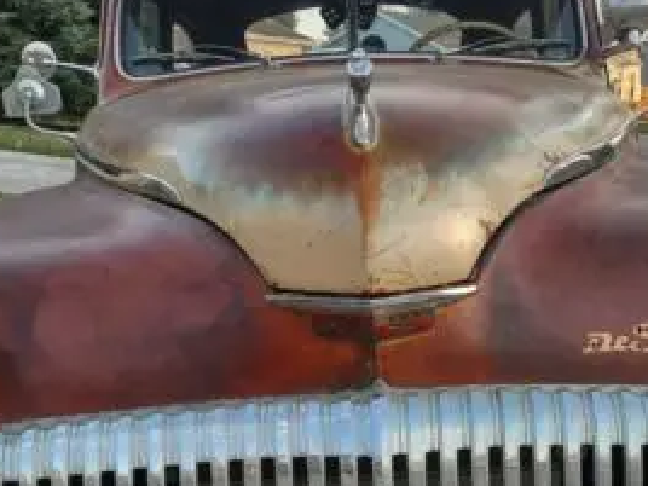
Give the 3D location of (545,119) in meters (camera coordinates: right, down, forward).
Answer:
(0.46, -0.26, 2.39)

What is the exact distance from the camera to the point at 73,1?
22252 millimetres

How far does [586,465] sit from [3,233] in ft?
3.86

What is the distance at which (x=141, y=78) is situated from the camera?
3564 mm

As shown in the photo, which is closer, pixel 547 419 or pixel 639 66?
pixel 547 419

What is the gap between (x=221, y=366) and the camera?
1933 mm

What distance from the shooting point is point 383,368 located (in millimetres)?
1881

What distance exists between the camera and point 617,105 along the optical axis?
295cm

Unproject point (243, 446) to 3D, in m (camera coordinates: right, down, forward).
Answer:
(-0.13, 0.32, 1.81)

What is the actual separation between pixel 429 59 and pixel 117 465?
5.86 ft

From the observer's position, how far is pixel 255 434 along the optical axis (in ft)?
5.97

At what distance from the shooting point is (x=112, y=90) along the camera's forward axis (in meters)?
3.62

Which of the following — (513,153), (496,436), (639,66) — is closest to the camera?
(496,436)

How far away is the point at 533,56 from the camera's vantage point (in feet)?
11.6

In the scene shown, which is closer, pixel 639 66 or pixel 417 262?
pixel 417 262

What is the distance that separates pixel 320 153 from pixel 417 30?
166 cm

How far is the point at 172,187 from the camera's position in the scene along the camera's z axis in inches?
89.8

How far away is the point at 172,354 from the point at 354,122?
51 cm

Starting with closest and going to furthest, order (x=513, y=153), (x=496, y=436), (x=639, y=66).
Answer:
(x=496, y=436) → (x=513, y=153) → (x=639, y=66)

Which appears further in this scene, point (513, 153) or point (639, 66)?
point (639, 66)

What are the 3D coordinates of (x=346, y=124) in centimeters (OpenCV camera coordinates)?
(4, -21, 206)

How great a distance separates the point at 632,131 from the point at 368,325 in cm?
130

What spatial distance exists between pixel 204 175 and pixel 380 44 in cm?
143
